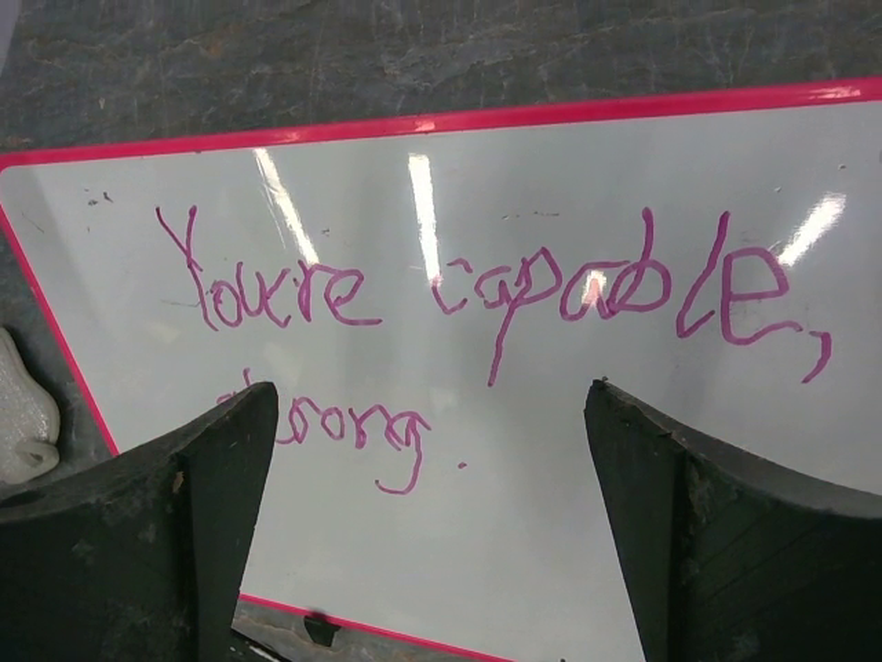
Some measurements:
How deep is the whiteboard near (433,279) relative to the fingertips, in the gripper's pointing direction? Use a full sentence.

Moving straight along its axis, the tool tip reaches the level of the whiteboard near (433,279) after 66 millimetres.

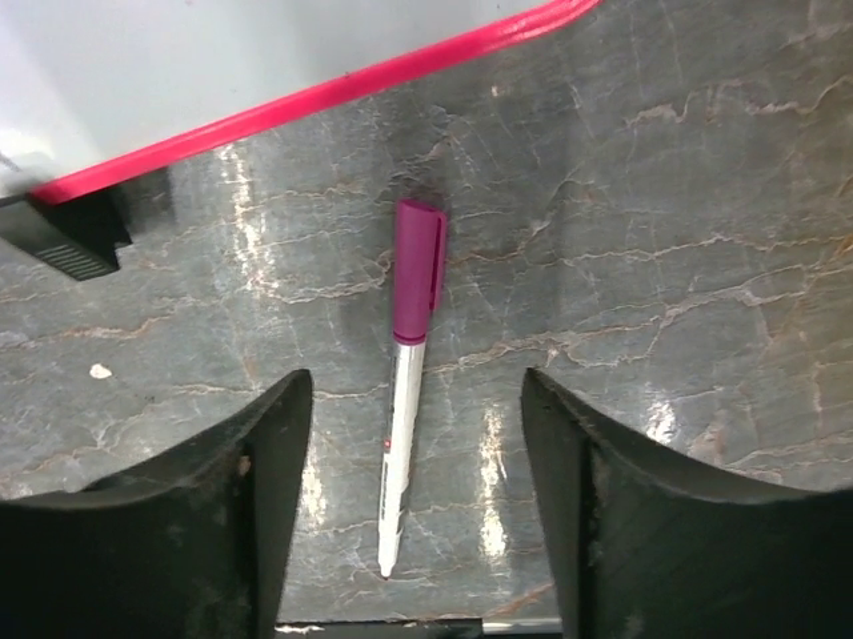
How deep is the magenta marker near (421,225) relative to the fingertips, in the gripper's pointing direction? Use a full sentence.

Moving straight along its axis, the tool tip reaches the level of the magenta marker near (421,225) after 33 millimetres.

